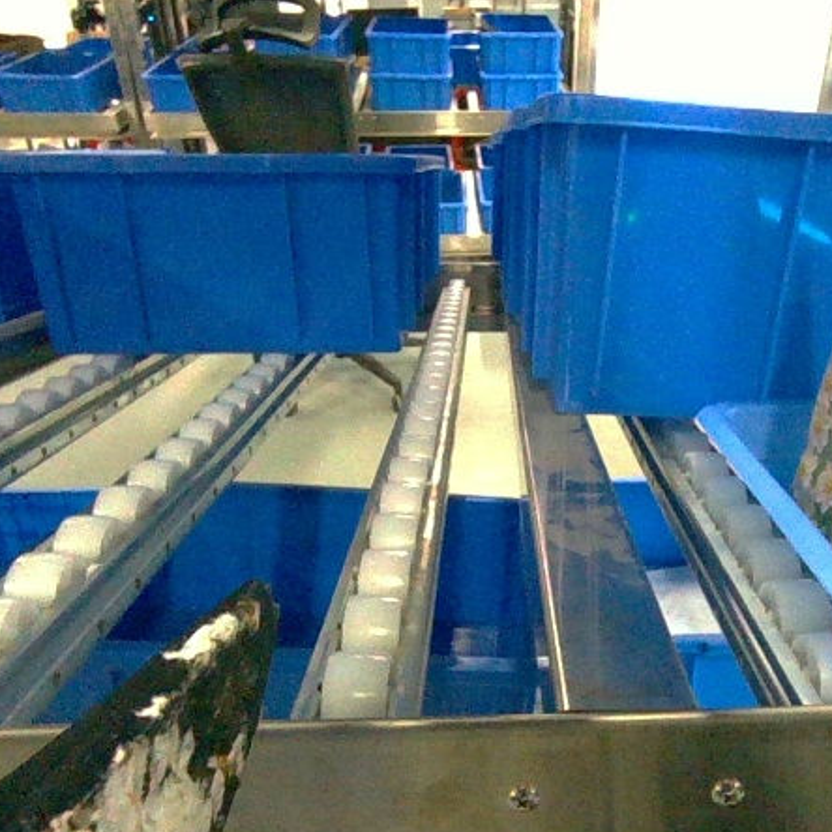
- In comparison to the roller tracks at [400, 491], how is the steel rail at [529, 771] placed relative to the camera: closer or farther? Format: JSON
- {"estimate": "closer"}
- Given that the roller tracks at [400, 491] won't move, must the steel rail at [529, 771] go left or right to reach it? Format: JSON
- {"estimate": "left"}
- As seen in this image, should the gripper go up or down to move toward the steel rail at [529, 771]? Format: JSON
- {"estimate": "down"}
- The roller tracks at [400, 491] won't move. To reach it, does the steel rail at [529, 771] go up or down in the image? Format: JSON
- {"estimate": "up"}
